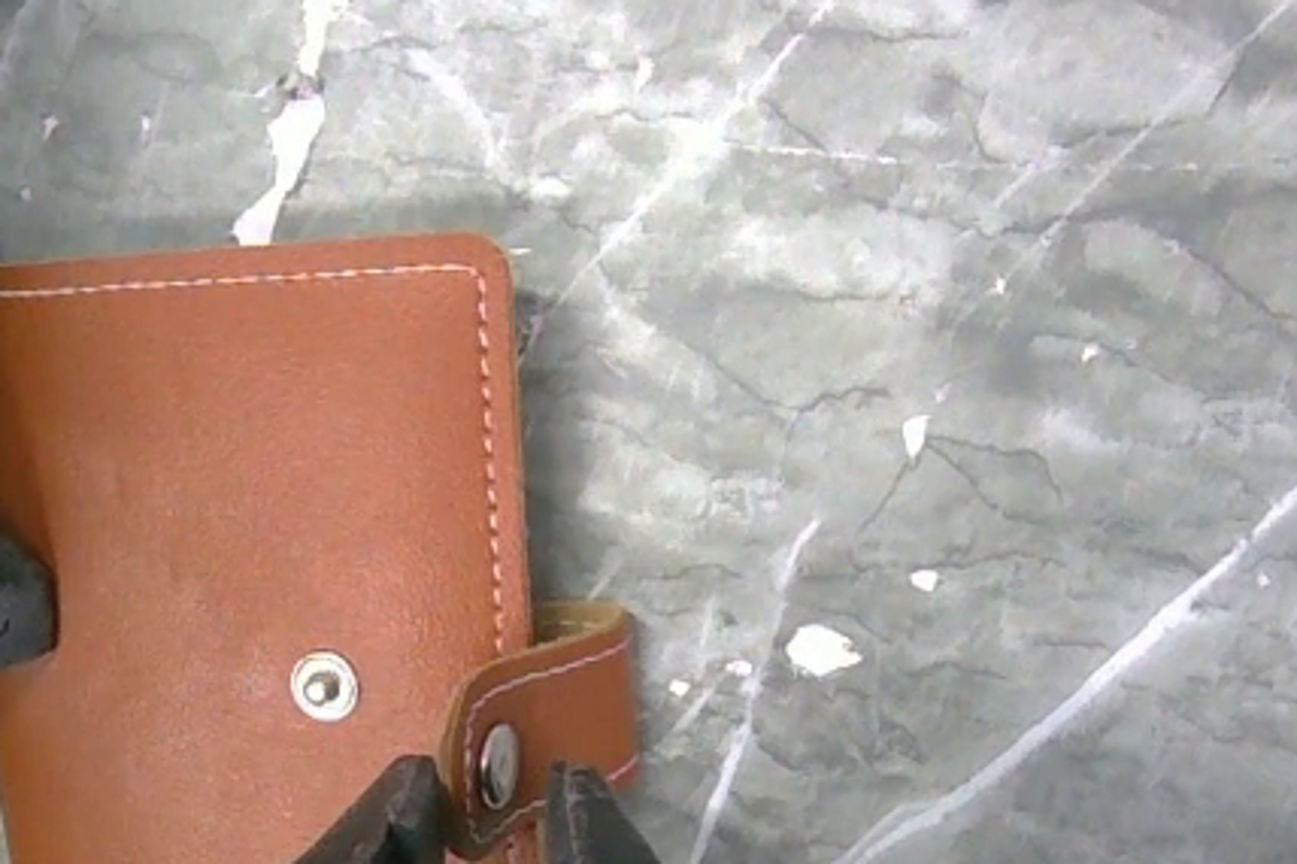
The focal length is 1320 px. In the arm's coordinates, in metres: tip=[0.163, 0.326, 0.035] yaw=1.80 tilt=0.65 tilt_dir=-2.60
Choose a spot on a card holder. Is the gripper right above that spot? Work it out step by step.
Card holder: pixel (231, 410)
Spot straight below the gripper: (494, 795)
Error right in the image ≈ -0.034 m
Error up in the image ≈ 0.042 m
Image right, in the arm's axes = (cos(yaw), sin(yaw)) = (cos(1.80), sin(1.80)) = (-0.227, 0.974)
Image up, in the arm's axes = (-sin(yaw), cos(yaw)) = (-0.974, -0.227)
Move = error right · image right + error up · image up = -0.034 · (-0.227, 0.974) + 0.042 · (-0.974, -0.227) = (-0.033, -0.043) m
New position = tip + move = (0.163, 0.326) + (-0.033, -0.043) = (0.130, 0.283) m
Length of the move = √((-0.033)² + (-0.043)²) = 0.054 m
Lined up (within 0.02 m)? 0.054 ≥ 0.02, so no
